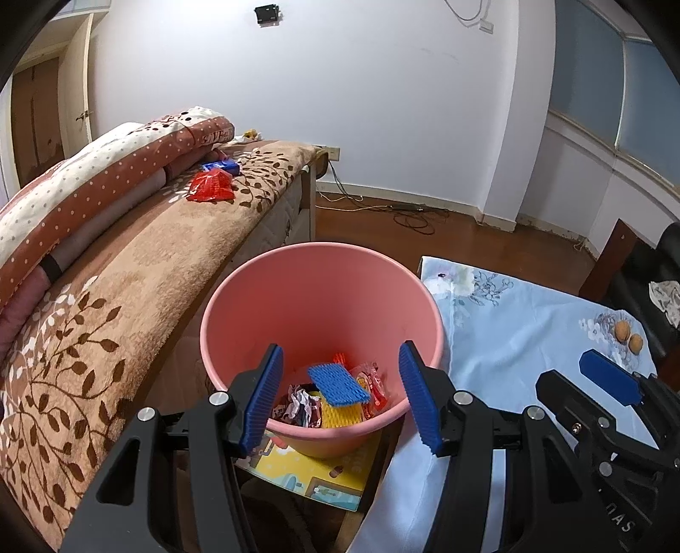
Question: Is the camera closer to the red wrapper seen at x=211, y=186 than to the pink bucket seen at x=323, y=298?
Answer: No.

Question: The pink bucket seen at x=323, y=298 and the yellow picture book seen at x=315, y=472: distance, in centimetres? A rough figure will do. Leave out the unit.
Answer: 26

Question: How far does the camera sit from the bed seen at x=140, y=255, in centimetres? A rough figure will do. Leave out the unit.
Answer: 30

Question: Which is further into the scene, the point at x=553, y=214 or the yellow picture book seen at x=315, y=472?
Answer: point at x=553, y=214

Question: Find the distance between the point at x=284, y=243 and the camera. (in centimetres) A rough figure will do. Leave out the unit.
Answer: 70

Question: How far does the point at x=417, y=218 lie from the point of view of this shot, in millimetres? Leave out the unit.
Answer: 1530

